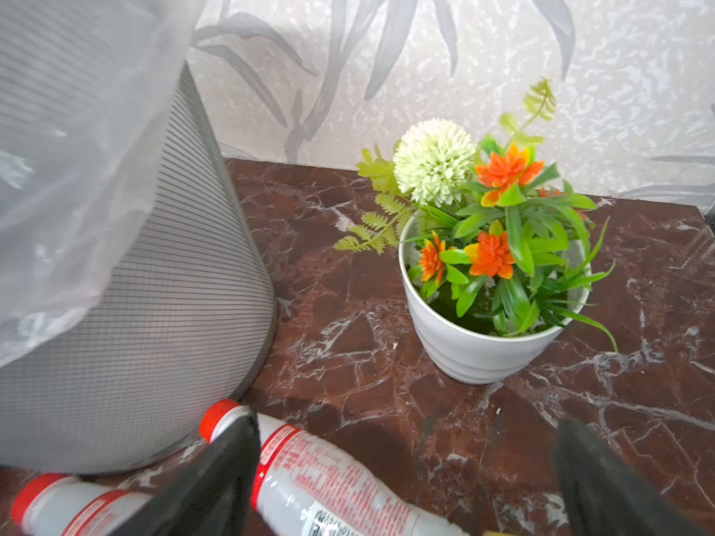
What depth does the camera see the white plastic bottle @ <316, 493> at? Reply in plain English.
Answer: 20.1cm, roughly.
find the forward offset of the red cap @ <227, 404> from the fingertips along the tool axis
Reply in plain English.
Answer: 12.1cm in the pointing direction.
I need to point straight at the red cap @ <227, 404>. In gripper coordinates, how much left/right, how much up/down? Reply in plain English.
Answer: Move the gripper 13.4cm to the left and 13.9cm down.
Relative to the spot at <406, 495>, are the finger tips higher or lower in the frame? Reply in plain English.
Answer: In the frame, the finger tips appear higher than the spot at <406, 495>.
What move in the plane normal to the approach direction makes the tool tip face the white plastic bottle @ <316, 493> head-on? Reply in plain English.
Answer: Just 4.9cm to the left and 12.9cm down.
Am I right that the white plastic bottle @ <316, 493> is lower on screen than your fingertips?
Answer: Yes.
